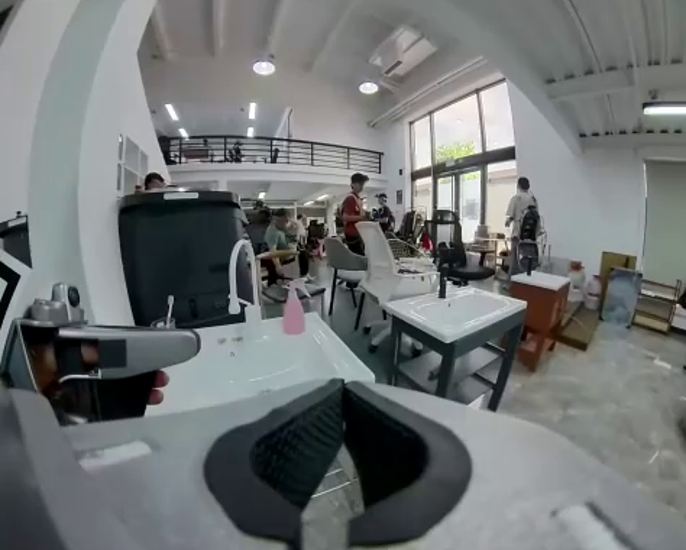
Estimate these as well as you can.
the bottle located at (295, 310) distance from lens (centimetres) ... 78
